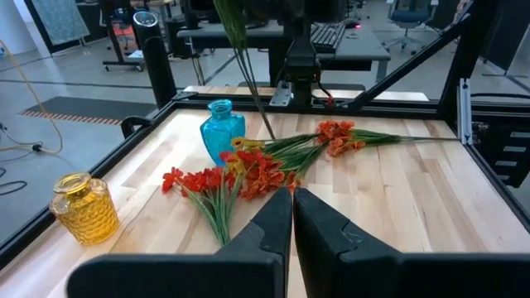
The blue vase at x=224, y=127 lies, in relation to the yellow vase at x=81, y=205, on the right side of it in the image.
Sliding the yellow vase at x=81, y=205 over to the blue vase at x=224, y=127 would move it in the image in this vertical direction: up.
